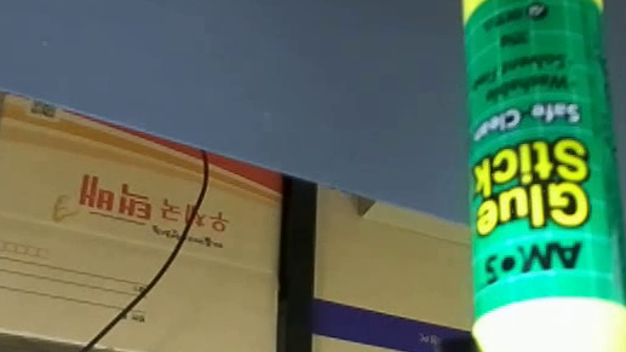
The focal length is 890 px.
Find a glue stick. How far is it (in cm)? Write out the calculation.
Location: (546, 215)
Opposite edges: (470, 215), (619, 200)
Size in the image = √((619 − 470)² + (215 − 200)²) = 150 px
True size ≈ 2.9 cm
Depth = focal length × true size ÷ size in the image = 890 × 2.9 ÷ 150 = 17.2 cm
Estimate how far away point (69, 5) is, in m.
0.210
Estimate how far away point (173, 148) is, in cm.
131.4
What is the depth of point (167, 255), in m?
1.249
